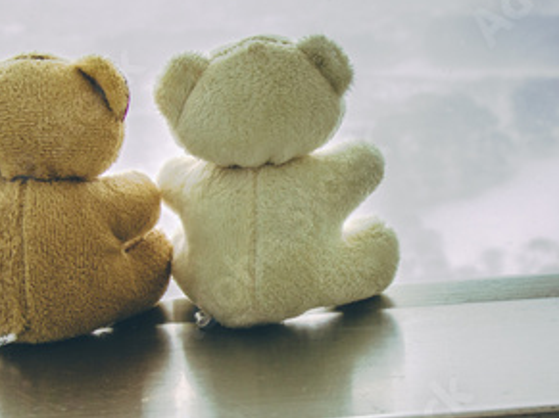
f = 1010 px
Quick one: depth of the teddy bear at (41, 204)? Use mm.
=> about 372 mm
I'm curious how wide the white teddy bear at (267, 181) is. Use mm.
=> about 84 mm
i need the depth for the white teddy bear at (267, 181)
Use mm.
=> about 388 mm
